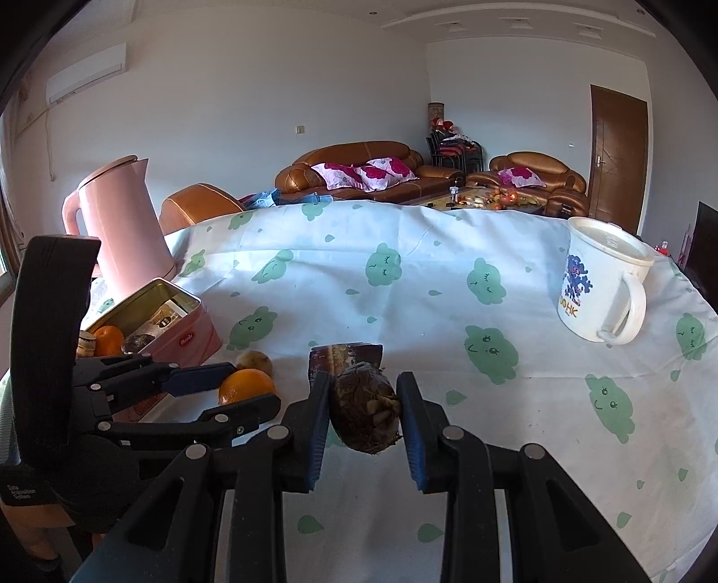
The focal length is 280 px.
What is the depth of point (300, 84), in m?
2.158
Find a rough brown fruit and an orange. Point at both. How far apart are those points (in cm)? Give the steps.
Rough brown fruit: pixel (365, 407), depth ≈ 9.9 cm
Orange: pixel (245, 383), depth ≈ 16.1 cm
Gap in the image plane ≈ 7.7 cm
Depth gap = 16.1 - 9.9 = 6.2 cm
Straight-line distance = sqrt(gap in the image plane^2 + depth gap^2) = sqrt(7.7^2 + 6.2^2) = 9.9 cm
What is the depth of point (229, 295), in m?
0.316
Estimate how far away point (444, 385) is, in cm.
18.2
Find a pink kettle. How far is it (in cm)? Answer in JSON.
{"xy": [133, 237], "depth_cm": 30.2}
